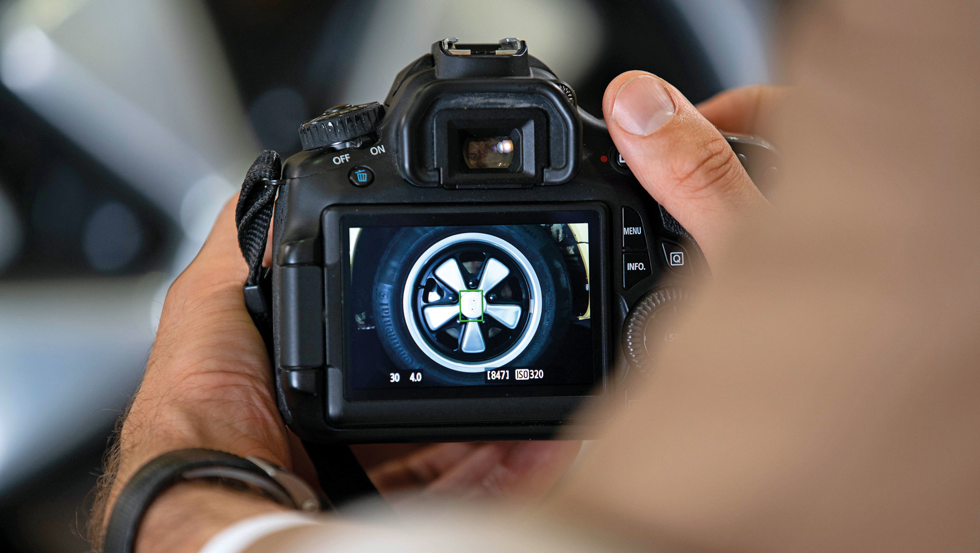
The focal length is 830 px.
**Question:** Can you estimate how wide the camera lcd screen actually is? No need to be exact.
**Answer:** Roughly 6 centimetres.

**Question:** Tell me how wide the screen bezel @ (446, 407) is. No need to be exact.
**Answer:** Roughly 7 centimetres.

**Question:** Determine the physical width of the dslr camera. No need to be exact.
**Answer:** Roughly 13 centimetres.

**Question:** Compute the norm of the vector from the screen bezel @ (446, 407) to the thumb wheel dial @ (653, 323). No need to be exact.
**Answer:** Roughly 6 centimetres.

